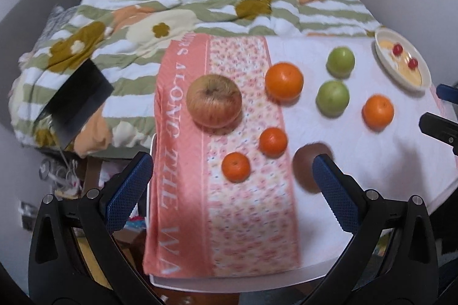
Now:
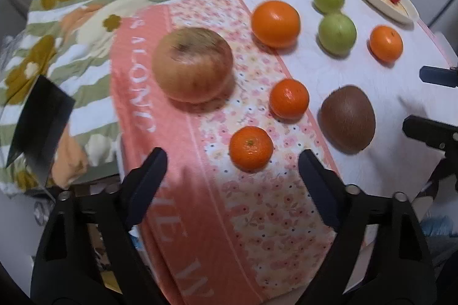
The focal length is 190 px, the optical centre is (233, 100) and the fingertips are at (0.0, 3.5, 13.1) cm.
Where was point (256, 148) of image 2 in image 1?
[237, 168]
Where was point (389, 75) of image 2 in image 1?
[372, 139]
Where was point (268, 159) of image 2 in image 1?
[245, 177]
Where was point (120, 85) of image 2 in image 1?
[161, 99]
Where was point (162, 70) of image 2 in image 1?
[192, 102]
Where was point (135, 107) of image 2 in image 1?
[168, 117]
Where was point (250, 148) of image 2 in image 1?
[234, 166]
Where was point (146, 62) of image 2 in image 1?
[183, 86]
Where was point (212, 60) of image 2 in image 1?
[224, 106]
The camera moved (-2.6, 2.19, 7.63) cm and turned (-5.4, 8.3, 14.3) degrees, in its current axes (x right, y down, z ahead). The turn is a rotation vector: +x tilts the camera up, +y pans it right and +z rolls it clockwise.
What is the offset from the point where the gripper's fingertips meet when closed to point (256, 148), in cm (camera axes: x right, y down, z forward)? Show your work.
Match in image 1: (237, 168)
Lens distortion: small
Corrected for the turn = (237, 168) rotated by (5.4, -8.3, -14.3) degrees = (224, 149)
Disparity in x = 224 - 256 = -32 px
Pixels from centre = 224 - 233 = -9 px
Depth = (focal length · move right - pixels from centre · move ahead) / disparity = (190 · (-2.6) - (-9) · 7.63) / (-32) = (-494 - (-68.67)) / (-32) = -425.33 / (-32) = 13.3 cm
Right of the camera = (x - centre x) · depth / focal length = (256 - 233) · 13.3 / 190 = 1.6 cm
Down from the camera = (y - centre y) · depth / focal length = (148 - 100) · 13.3 / 190 = 3.4 cm
Offset = (right, down, depth) - fingertips = (1.6, 3.4, 13.3) - (0.0, 3.5, 13.1) = (1.6, -0.1, 0.2) cm
Between the fingers? yes
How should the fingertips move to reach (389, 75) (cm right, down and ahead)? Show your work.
Match in image 1: (372, 139)
Lens distortion: too large to triangulate
Depth by eye ≈ 20.1 cm
Right of the camera ≈ 22.2 cm
Down from the camera ≈ -3.5 cm
Offset = (right, down, depth) - fingertips = (22.2, -3.5, 20.1) - (0.0, 3.5, 13.1) = (22.2, -7.0, 7.0) cm
Between the fingers? no
